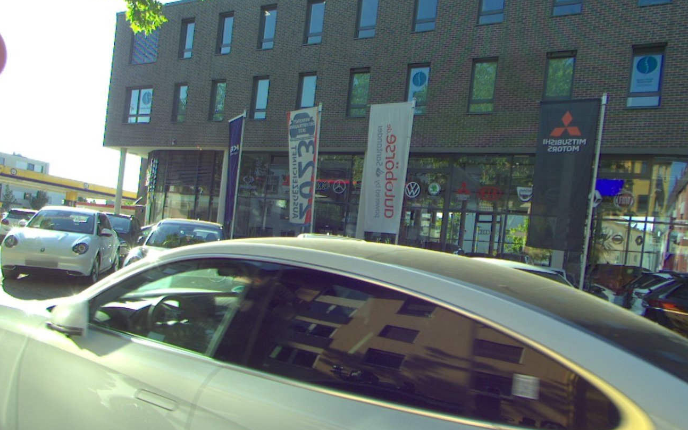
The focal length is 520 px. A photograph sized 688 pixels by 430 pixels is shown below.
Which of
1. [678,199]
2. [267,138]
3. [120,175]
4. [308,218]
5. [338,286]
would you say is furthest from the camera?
[120,175]

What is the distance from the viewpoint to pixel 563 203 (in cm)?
1473

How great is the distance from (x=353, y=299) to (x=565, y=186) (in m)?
14.2

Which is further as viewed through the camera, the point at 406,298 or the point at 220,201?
the point at 220,201

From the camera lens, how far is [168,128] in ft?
87.9

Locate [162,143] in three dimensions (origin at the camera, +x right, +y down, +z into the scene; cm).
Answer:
(-946, -362, 2688)

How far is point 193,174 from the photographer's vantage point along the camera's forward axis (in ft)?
87.8

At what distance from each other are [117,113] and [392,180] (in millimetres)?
18859

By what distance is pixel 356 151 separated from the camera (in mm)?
22837

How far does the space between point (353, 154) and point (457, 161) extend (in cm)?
483

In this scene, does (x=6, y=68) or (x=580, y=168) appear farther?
(x=580, y=168)

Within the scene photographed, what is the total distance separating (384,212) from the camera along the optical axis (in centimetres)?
1720

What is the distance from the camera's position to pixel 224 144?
25.1m

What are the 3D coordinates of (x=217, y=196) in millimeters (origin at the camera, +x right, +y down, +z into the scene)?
(-6363, -903, 25978)

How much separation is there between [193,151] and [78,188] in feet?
89.2

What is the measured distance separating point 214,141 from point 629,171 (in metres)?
17.7

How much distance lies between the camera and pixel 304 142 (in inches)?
734

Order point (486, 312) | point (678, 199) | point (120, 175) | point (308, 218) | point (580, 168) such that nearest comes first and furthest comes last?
1. point (486, 312)
2. point (580, 168)
3. point (308, 218)
4. point (678, 199)
5. point (120, 175)

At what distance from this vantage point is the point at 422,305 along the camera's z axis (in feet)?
5.58

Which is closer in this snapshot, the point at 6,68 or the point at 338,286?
the point at 338,286

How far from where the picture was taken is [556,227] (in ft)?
48.3

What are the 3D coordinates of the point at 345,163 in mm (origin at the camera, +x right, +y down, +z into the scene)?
(19, -2469, 26645)

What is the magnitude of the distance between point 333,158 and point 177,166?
8.32 meters
